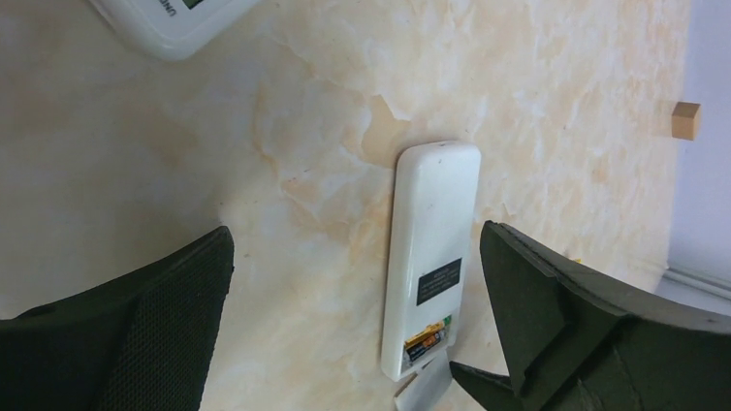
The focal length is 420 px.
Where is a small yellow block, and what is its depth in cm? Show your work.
Position in the image: (688, 110)
Endpoints: (683, 139), (688, 102)
Size in pixels = sqrt((688 - 683)^2 + (139 - 102)^2) = 37 px
True size: about 5.1 cm
Distance = focal length * true size / size in pixels = 420 * 5.1 / 37 = 57.9 cm
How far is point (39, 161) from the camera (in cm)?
11.0
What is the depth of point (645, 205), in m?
0.577
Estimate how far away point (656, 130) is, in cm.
52.1
